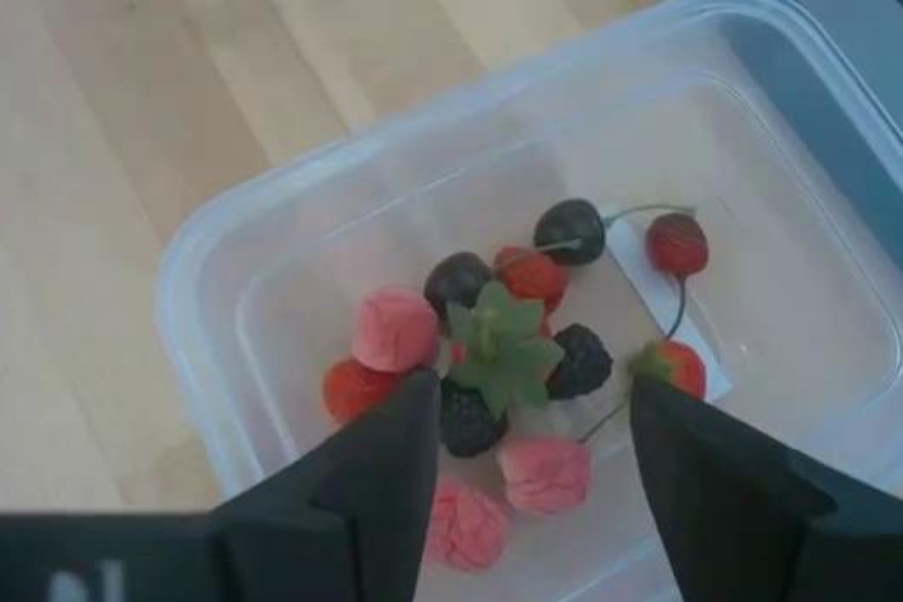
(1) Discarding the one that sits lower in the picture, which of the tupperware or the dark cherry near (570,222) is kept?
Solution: the tupperware
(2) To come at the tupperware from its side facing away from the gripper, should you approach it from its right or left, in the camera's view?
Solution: right
